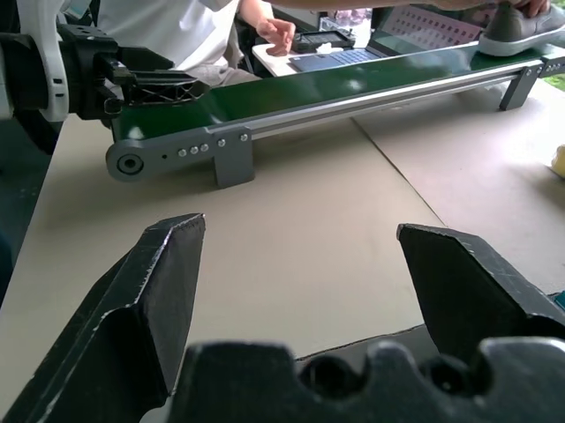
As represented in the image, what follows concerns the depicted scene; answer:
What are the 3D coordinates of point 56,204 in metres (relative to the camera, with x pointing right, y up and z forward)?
(-0.219, 0.006, 0.343)

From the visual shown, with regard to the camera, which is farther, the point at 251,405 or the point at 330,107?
the point at 330,107

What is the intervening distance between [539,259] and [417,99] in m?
0.196

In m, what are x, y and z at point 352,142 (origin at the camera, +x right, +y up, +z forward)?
(0.096, 0.089, 0.452)

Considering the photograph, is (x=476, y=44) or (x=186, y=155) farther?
(x=476, y=44)

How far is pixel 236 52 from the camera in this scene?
0.872 meters

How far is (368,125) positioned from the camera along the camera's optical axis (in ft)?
1.578

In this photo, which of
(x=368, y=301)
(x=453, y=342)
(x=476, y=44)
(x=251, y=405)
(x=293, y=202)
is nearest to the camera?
(x=251, y=405)

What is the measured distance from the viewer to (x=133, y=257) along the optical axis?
0.223 feet

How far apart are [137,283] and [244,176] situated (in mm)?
316

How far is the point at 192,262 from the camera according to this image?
0.092 metres

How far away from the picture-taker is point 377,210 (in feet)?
1.184

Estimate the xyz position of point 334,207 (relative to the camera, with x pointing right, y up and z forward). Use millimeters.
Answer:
(58, 4, 364)

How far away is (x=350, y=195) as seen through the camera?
379 millimetres

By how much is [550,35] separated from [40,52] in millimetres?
580

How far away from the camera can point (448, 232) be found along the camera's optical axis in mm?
82

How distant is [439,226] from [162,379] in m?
0.332

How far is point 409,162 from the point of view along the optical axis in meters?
0.423

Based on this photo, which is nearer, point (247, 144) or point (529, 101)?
point (247, 144)

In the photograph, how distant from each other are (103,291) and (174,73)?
281 millimetres

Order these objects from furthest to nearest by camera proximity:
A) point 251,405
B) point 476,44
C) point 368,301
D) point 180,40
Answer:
point 180,40 > point 476,44 > point 368,301 > point 251,405

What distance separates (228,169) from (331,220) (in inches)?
4.55

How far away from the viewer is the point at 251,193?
37.2 centimetres
